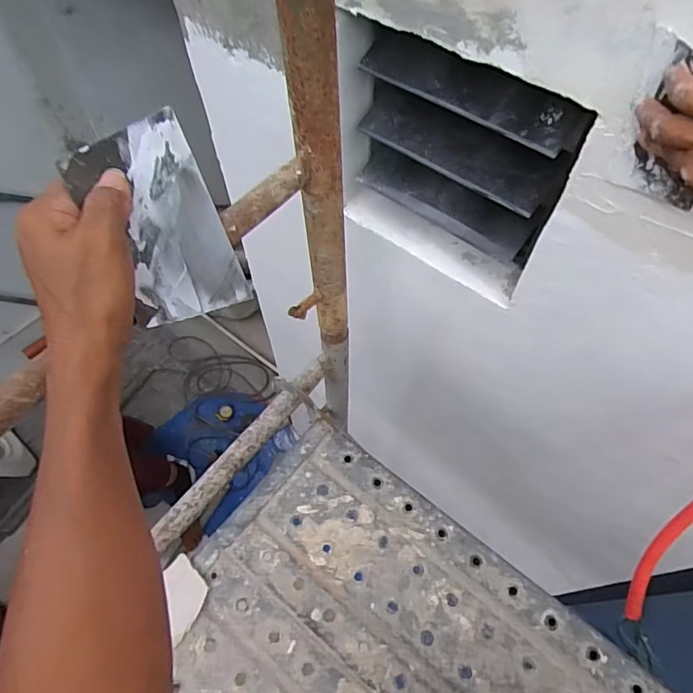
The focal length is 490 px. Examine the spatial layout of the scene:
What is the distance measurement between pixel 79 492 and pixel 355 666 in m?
0.425

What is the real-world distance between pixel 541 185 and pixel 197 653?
2.369 feet

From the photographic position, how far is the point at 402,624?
22.49 inches

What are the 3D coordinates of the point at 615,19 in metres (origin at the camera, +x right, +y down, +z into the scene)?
(0.231, -0.281, 0.421)

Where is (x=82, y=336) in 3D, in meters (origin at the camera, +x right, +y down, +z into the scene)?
(-0.158, -0.006, 0.294)

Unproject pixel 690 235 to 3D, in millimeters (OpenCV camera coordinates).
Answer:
(356, -114, 506)

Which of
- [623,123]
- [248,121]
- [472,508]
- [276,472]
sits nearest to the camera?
[623,123]

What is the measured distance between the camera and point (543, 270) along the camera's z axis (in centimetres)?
67.8

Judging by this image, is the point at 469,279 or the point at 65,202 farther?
the point at 469,279

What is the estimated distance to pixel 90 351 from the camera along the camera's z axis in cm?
29.2

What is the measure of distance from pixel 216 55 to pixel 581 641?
3.478 feet

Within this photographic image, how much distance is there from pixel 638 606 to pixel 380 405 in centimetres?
79.1

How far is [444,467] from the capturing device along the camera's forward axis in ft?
5.010

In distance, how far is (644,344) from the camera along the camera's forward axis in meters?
0.672

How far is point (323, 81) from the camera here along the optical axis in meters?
0.374

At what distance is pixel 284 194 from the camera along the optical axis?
1.392ft

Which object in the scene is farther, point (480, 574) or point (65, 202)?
point (480, 574)

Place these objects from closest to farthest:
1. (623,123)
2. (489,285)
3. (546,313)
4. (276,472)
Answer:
1. (623,123)
2. (276,472)
3. (546,313)
4. (489,285)

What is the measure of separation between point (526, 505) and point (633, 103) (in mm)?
1229

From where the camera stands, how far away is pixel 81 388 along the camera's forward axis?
0.283 meters

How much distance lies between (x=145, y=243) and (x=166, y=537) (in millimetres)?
437

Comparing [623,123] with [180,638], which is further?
[180,638]

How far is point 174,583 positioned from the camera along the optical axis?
58.8cm
